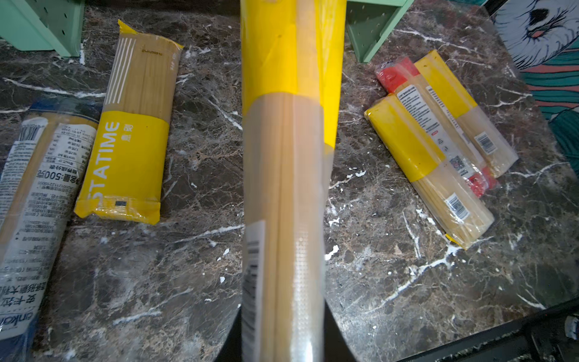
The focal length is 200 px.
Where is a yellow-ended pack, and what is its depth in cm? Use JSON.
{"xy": [121, 185], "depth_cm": 23.6}
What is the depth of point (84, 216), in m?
0.230
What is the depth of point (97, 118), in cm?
26.4
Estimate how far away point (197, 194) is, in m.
0.282
